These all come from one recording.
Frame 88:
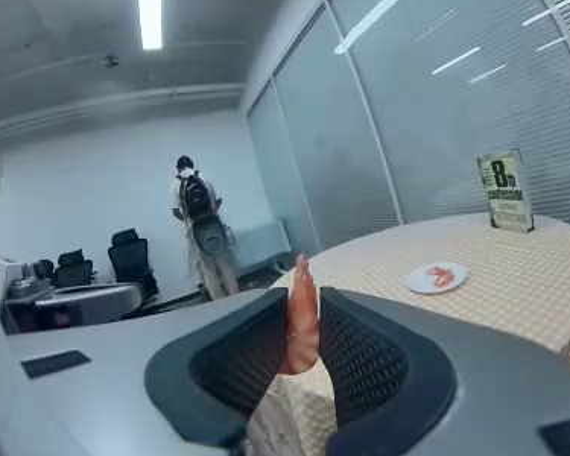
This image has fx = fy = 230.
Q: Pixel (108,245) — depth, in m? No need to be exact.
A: 2.6
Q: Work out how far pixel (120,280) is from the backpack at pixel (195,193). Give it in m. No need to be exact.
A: 1.4
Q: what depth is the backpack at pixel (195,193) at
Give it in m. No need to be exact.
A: 2.2
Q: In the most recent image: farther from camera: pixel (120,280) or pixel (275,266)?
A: pixel (275,266)
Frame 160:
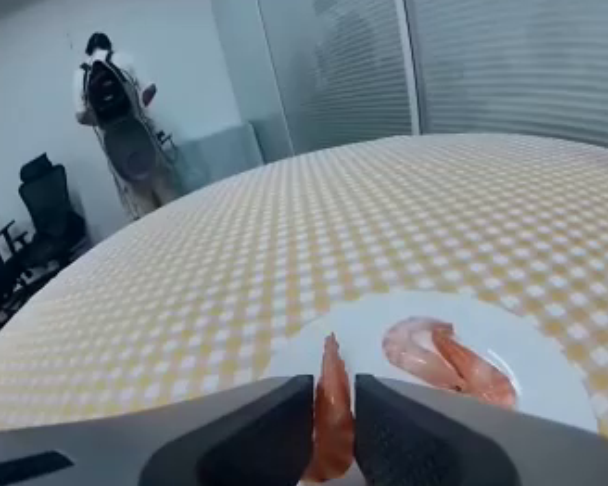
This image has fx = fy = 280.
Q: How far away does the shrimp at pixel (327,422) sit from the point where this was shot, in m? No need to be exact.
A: 0.1
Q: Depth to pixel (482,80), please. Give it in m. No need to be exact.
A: 0.6
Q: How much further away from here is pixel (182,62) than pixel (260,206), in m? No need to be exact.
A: 1.8
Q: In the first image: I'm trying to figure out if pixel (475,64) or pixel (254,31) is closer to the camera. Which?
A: pixel (475,64)
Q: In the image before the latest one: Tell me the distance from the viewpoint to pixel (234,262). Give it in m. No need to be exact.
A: 2.7
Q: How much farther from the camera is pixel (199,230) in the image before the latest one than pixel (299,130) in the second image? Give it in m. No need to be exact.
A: 0.6
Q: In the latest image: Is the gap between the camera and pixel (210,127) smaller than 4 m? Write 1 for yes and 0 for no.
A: 1
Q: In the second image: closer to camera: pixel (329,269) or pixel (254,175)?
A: pixel (329,269)
